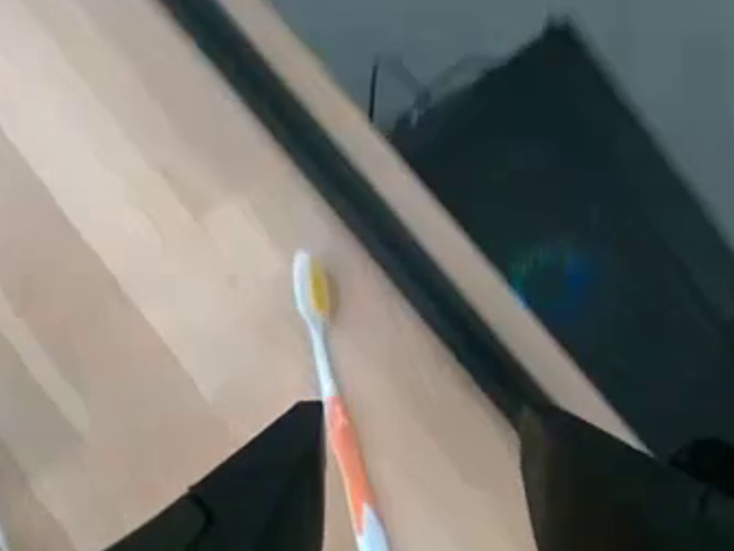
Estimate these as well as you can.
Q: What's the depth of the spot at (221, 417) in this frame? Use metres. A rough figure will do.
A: ~0.32 metres.
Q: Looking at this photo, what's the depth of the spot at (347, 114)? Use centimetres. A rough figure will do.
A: ~32 centimetres.
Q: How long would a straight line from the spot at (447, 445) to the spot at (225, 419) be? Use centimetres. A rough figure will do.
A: ~10 centimetres.
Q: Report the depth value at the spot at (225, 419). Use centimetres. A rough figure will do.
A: ~32 centimetres.
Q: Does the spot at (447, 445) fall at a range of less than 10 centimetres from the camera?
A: No.
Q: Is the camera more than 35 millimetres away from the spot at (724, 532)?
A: Yes.
